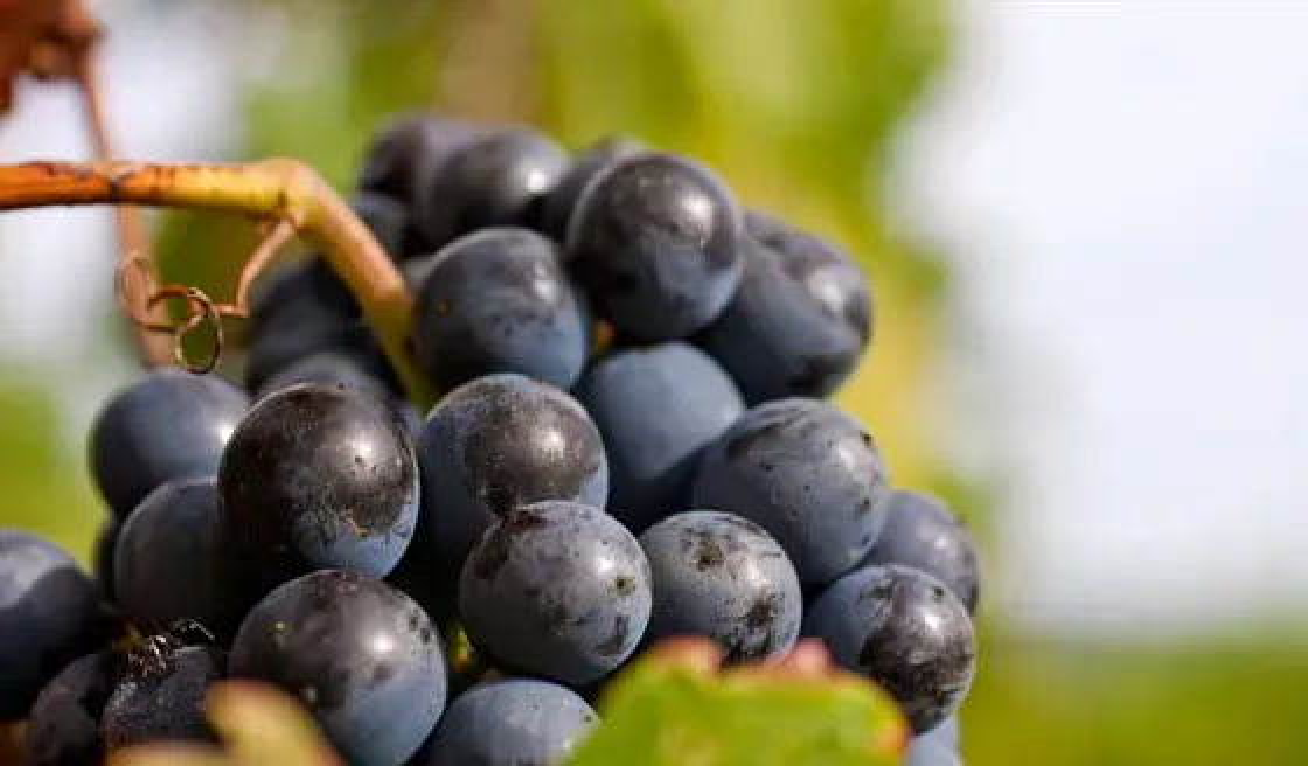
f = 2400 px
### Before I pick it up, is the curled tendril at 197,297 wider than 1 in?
No.

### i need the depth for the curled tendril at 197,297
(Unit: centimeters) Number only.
17.6

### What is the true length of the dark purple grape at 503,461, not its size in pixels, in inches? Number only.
0.6

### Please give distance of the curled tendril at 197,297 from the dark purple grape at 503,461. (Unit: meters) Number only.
0.026

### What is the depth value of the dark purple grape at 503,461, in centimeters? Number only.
17.3

